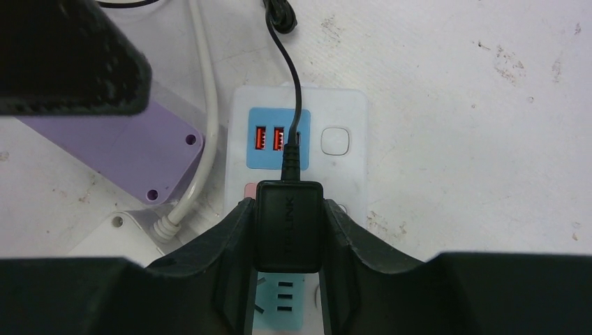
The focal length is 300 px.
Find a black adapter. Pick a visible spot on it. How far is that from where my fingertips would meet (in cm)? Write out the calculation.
Where the fingertips would meet: pixel (287, 204), depth ≈ 14.9 cm
Black adapter: pixel (288, 202), depth ≈ 12.0 cm
Ahead = object depth − fingertip depth = 12.0 − 14.9 = -2.9 cm
Right of the fingertips ≈ 0.1 cm
Down from the fingertips ≈ -0.4 cm
Distance = √(ahead² + right² + down²) = √((-2.9)² + 0.1² + (-0.4)²) = 2.9 cm
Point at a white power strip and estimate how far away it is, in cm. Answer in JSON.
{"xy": [336, 106], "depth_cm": 16.9}
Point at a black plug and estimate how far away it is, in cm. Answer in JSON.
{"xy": [284, 22], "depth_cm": 19.7}
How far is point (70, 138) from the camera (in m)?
0.163
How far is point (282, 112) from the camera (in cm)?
16.9
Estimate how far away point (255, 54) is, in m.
0.203
